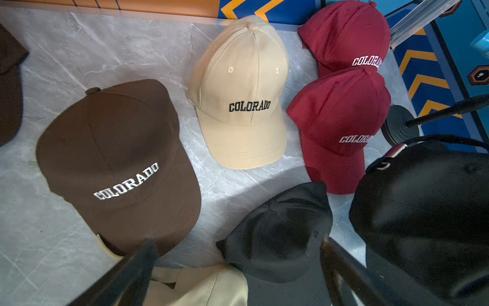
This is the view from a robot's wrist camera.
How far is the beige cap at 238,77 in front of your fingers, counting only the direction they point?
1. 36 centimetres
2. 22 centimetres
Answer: 2. 22 centimetres
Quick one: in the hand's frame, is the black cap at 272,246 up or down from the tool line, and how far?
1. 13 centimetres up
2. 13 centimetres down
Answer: 2. 13 centimetres down
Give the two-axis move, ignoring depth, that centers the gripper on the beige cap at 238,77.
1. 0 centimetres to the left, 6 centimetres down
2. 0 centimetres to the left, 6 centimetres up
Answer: 2. 0 centimetres to the left, 6 centimetres up
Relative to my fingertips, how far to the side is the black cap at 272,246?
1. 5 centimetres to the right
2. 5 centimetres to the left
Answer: 1. 5 centimetres to the right
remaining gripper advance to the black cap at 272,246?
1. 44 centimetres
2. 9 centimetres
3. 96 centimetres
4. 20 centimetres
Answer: 2. 9 centimetres
